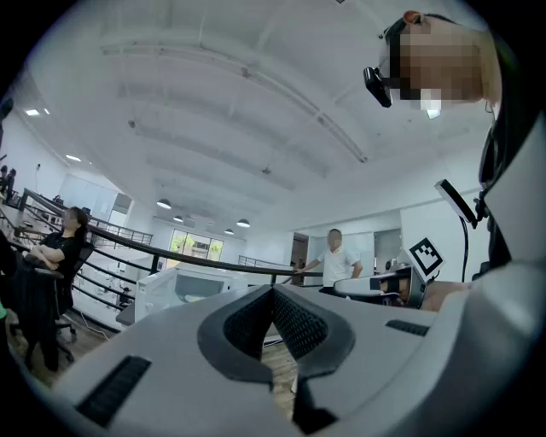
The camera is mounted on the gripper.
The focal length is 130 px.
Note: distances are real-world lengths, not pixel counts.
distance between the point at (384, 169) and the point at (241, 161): 3.7m
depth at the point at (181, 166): 3.8m
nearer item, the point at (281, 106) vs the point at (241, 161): the point at (281, 106)
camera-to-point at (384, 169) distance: 2.1m
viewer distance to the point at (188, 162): 3.7m
